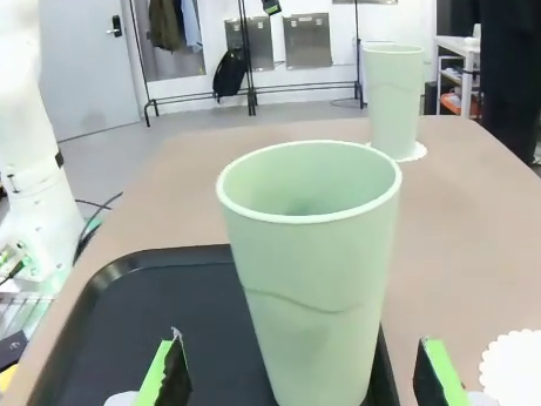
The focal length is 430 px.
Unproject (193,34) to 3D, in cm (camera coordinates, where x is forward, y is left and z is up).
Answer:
(362.0, 71.0, 152.2)

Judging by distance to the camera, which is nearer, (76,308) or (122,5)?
(76,308)

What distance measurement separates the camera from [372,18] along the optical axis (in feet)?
11.909

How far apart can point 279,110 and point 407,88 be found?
3345 millimetres

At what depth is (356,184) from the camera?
0.732ft

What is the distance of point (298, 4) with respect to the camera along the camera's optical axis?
355.8 centimetres

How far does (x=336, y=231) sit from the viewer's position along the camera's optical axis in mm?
164

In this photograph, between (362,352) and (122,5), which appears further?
(122,5)

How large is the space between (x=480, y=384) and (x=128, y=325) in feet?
0.929

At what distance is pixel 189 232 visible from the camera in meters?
0.473

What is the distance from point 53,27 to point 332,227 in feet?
14.129

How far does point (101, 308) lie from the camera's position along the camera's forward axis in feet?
1.196

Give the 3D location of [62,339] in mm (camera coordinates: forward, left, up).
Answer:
(320, 178, -112)

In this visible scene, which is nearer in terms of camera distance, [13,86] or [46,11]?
[13,86]

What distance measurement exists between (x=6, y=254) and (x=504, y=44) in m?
2.031

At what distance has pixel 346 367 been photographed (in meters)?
0.216

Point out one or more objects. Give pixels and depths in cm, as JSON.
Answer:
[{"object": "coat rack", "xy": [137, 40], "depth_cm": 369.0}]

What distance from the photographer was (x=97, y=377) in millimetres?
292
